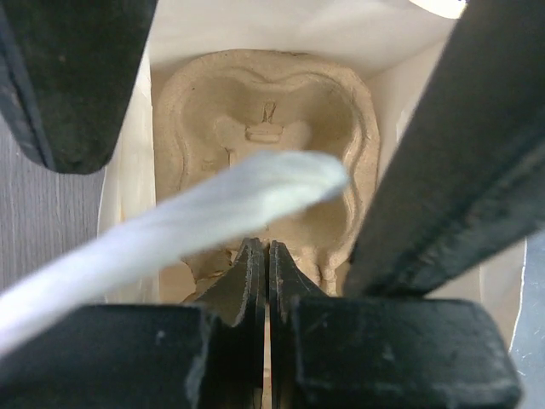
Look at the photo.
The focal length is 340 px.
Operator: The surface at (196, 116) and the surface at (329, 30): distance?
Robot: around 0.070 metres
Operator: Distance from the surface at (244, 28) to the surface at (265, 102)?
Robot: around 0.038 metres
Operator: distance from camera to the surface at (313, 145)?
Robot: around 0.194 metres
